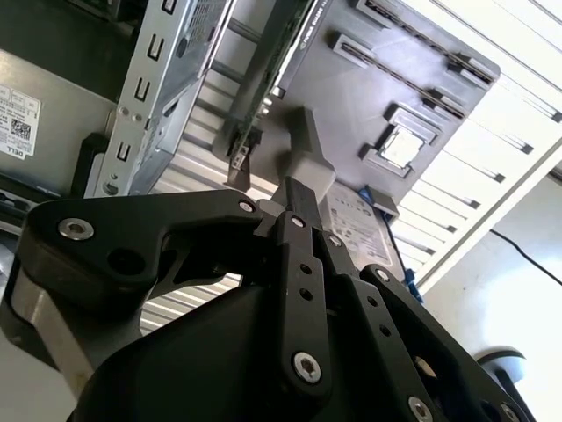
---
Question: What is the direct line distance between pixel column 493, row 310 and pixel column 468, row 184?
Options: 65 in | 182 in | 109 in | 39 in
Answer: 65 in

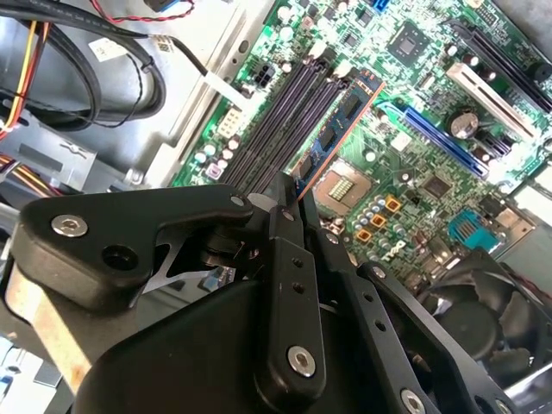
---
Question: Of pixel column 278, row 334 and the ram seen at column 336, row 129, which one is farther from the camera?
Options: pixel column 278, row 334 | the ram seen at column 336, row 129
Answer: the ram seen at column 336, row 129

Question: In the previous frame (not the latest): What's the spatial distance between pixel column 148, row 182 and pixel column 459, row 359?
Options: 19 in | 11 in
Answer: 11 in

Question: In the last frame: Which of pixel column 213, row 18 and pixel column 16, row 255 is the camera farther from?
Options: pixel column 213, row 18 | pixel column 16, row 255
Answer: pixel column 213, row 18

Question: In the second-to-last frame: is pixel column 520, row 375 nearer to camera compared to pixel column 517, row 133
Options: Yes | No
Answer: No

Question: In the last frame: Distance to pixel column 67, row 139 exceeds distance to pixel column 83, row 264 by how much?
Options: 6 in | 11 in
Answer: 6 in

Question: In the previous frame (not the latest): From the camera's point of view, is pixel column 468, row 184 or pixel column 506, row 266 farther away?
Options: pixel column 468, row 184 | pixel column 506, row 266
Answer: pixel column 506, row 266

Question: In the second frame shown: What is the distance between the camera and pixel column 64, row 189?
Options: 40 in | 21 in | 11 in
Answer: 11 in

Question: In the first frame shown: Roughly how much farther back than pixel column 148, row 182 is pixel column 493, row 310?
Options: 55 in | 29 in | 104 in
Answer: 55 in

